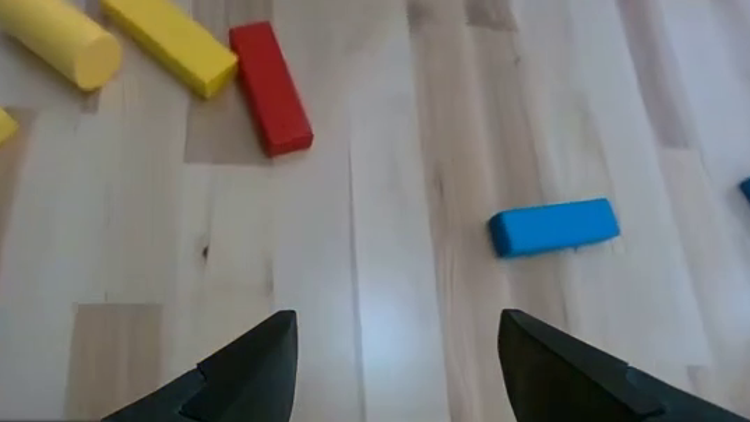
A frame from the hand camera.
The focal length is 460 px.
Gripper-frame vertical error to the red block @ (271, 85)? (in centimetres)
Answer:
up 5.5 cm
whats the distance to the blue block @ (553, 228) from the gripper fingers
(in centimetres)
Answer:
18.3 cm
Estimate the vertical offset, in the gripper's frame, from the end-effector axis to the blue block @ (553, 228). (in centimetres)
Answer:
down 2.1 cm
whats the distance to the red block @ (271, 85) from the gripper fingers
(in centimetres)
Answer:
18.1 cm
